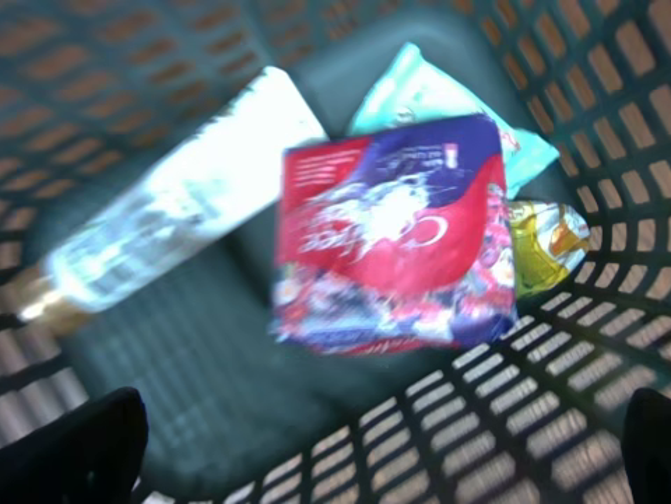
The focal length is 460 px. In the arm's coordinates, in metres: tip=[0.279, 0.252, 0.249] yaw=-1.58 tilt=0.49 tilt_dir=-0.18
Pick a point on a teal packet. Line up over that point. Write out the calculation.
Teal packet: pixel (417, 95)
Going straight down, the gripper lands at: (349, 328)
Offset right in the image ~ 0.048 m
Offset up in the image ~ 0.149 m
Image right, in the arm's axes = (cos(yaw), sin(yaw)) = (cos(-1.58), sin(-1.58)) = (-0.009, -1.000)
Image up, in the arm's axes = (-sin(yaw), cos(yaw)) = (1.000, -0.009)
Move = offset right * image right + offset up * image up = 0.048 * (-0.009, -1.000) + 0.149 * (1.000, -0.009) = (0.149, -0.049) m
New position = tip + move = (0.279, 0.252) + (0.149, -0.049) = (0.428, 0.203) m
Distance to move = sqrt(0.149**2 + (-0.049)**2) = 0.157 m
Lined up before moving (within 0.02 m)? 0.157 >= 0.02, so no
